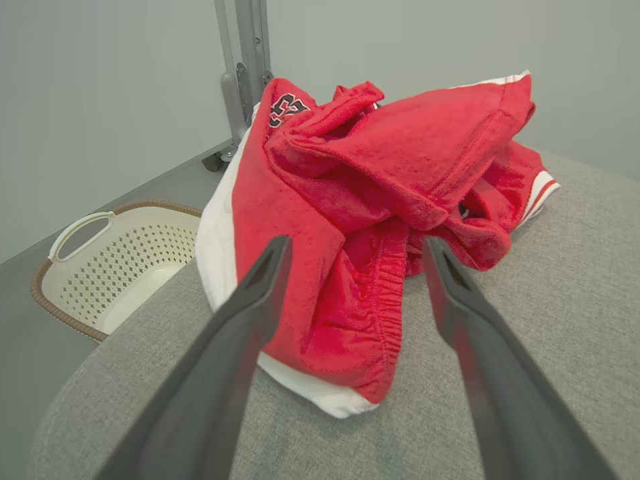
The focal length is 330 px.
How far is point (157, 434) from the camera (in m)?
0.051
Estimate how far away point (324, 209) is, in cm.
15.9
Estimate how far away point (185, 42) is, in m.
0.667
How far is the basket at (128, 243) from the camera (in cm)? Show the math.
True size ~ 24.8 cm
Opposite edges: (51, 314), (172, 203)
Size in the image = sqrt((172 - 51)**2 + (314 - 203)**2) = 164 px
Distance = focal length * true size / size in the image = 330 * 24.8 / 164 = 49.9 cm
